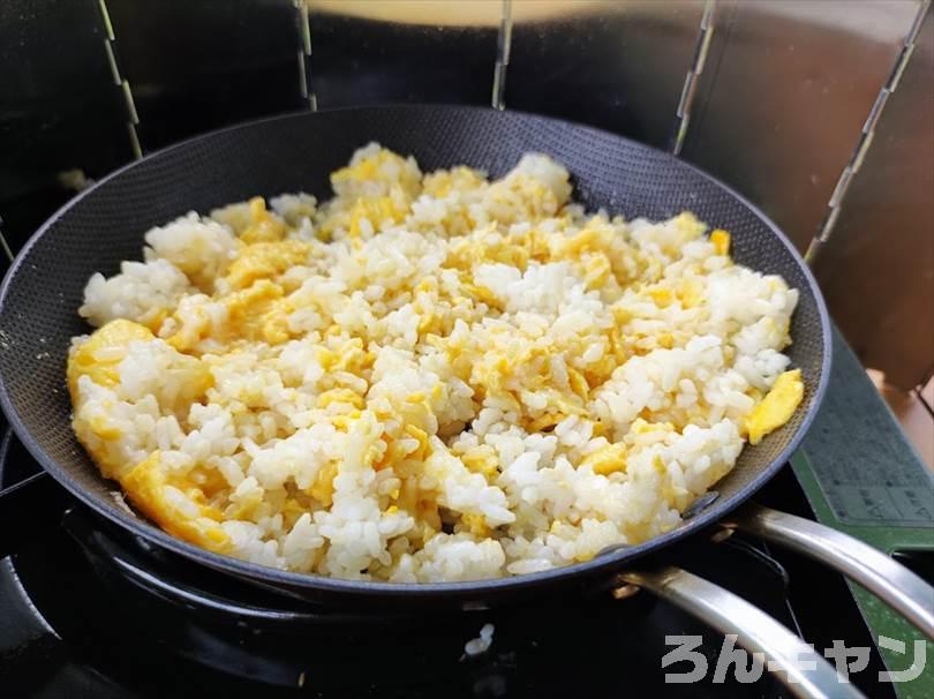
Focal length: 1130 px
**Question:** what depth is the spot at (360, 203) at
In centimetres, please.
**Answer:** 40.6 cm

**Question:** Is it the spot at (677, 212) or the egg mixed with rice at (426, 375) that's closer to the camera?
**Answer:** the egg mixed with rice at (426, 375)

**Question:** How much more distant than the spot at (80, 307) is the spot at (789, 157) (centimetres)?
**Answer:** 8.4 cm

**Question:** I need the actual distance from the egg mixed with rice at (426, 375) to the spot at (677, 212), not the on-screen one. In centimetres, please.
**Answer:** 12.7 cm

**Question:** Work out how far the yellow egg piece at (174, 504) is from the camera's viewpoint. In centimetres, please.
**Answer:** 29.1 cm

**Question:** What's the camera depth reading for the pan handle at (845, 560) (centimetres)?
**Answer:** 26.5 cm

